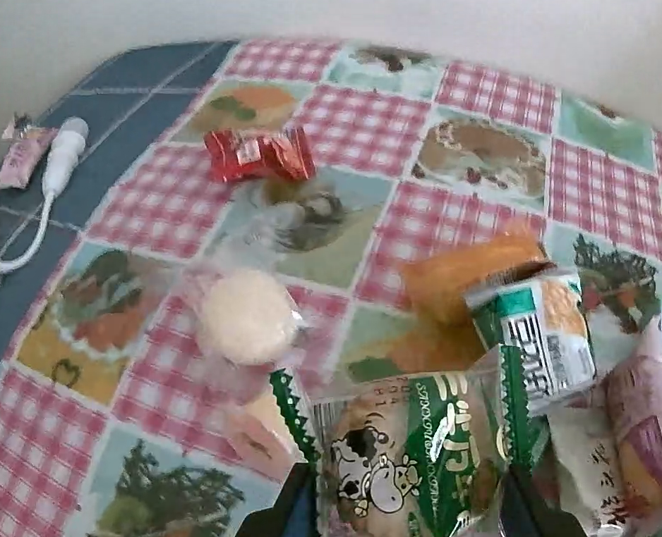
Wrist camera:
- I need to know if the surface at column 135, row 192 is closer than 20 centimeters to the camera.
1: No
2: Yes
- 1
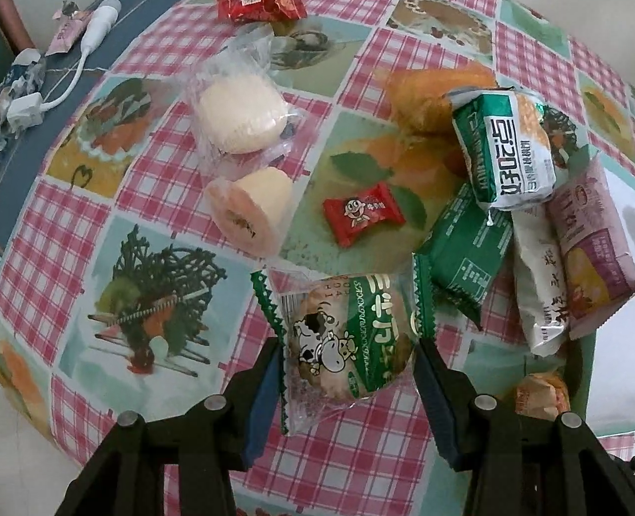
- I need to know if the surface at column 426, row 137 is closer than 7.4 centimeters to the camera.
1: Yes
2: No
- 2
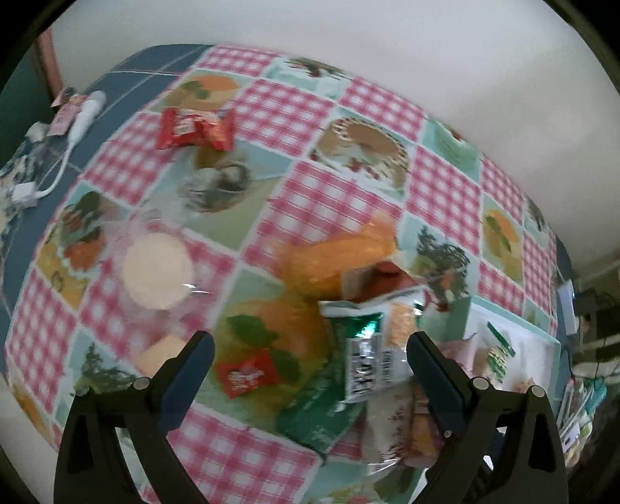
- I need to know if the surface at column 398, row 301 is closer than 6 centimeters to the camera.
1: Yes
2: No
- 2
